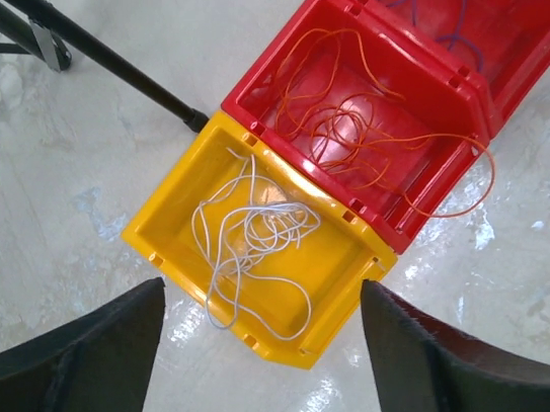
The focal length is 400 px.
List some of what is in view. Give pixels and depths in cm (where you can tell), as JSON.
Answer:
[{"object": "yellow bin", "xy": [156, 214], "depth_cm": 29.4}, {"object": "white cable", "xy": [257, 227]}]

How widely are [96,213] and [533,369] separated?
37.6 cm

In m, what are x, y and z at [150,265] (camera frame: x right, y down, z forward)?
(-0.116, 0.056, 0.367)

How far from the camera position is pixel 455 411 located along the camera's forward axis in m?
0.067

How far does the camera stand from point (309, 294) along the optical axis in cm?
35.1

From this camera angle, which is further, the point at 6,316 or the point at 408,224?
the point at 6,316

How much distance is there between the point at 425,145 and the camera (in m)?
0.349

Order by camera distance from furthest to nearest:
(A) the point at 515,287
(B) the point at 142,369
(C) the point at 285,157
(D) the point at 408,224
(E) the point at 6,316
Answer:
1. (E) the point at 6,316
2. (A) the point at 515,287
3. (D) the point at 408,224
4. (C) the point at 285,157
5. (B) the point at 142,369

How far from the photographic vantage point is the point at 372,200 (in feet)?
1.147

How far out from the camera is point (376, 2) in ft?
0.940

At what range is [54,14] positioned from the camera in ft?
0.763

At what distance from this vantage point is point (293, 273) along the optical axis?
353 millimetres

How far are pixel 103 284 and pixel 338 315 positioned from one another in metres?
0.219

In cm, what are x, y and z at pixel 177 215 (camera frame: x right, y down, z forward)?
(-8.1, 0.8, 33.1)

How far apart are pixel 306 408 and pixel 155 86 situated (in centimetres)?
30.1

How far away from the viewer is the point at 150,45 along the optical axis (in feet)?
1.255

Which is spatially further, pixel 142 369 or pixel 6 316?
pixel 6 316

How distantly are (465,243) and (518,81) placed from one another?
139mm
